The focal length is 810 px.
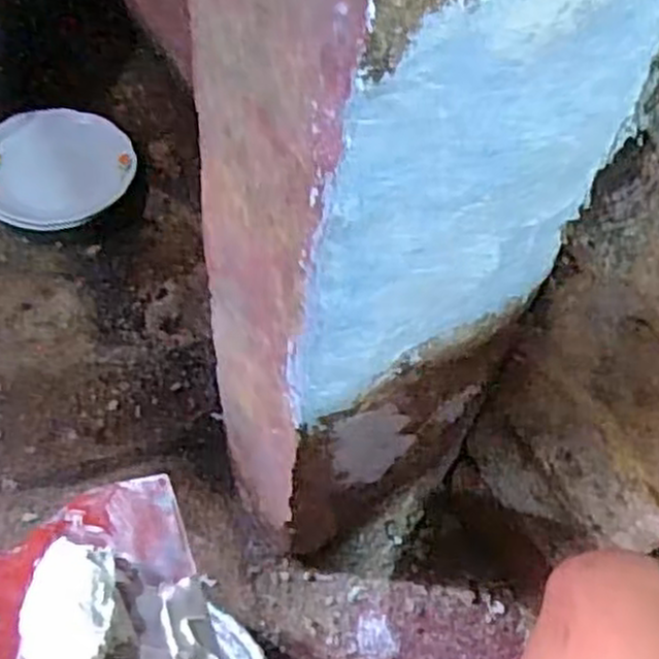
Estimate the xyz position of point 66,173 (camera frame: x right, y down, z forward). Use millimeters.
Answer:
(-350, -206, 1082)

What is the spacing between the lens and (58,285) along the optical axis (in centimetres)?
100.6

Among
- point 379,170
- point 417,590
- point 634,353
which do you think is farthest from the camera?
point 417,590

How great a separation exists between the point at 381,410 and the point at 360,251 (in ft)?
0.711

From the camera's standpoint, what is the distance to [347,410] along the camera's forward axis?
541mm

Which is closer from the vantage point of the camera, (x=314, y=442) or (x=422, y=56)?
(x=422, y=56)

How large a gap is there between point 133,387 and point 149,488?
0.441 m

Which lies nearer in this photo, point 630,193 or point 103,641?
point 103,641

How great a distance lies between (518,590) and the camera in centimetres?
77.7

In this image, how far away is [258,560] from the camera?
785 mm

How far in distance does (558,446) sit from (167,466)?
1.388ft

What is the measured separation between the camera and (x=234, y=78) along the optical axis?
1.251 feet

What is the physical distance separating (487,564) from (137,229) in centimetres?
59.9

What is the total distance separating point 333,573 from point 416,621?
0.091 metres

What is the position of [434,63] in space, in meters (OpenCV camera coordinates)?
(0.038, -0.097, 0.305)

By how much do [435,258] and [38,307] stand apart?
696mm

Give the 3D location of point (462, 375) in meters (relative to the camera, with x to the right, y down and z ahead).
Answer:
(0.102, 0.036, 0.620)

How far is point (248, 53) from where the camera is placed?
361 millimetres

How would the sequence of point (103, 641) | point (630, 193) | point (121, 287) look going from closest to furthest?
point (103, 641) → point (630, 193) → point (121, 287)

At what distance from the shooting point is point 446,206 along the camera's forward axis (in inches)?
15.37

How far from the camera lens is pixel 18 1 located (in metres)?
1.154

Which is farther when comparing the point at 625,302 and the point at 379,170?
the point at 625,302

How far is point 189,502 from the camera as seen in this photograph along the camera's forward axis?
2.691 ft
